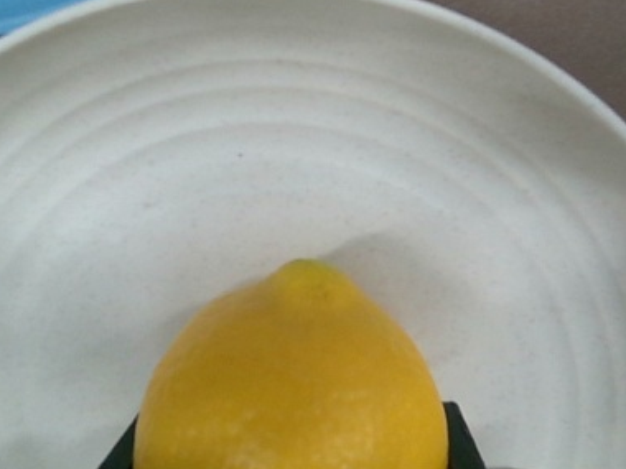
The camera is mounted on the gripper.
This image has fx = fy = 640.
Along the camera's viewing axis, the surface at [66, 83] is 14 centimetres out.
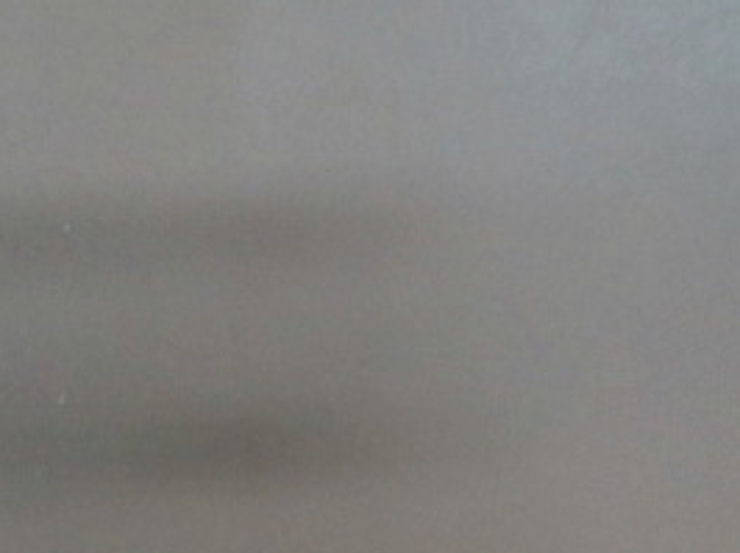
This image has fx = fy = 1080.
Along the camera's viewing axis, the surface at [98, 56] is 49 centimetres out.
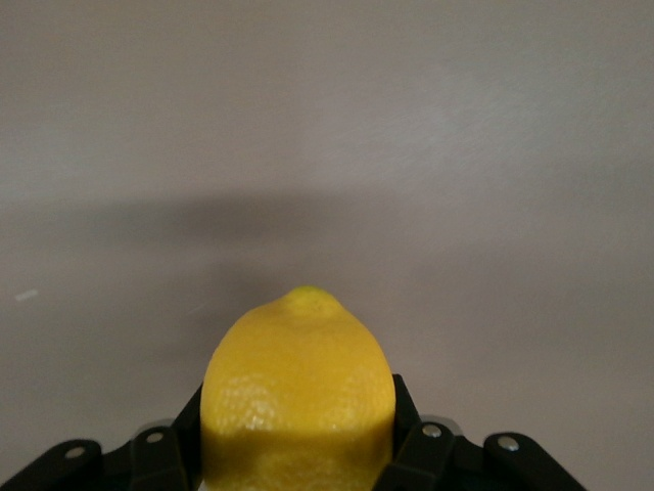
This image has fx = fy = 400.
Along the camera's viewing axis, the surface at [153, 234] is 27 centimetres out.
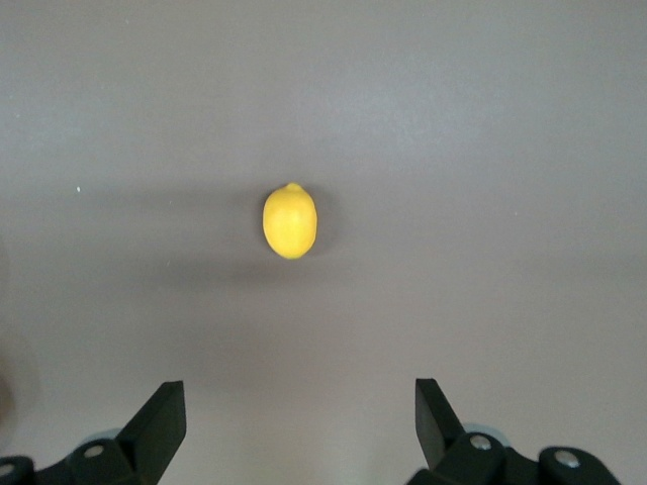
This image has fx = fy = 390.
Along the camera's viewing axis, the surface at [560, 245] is 51 centimetres out.
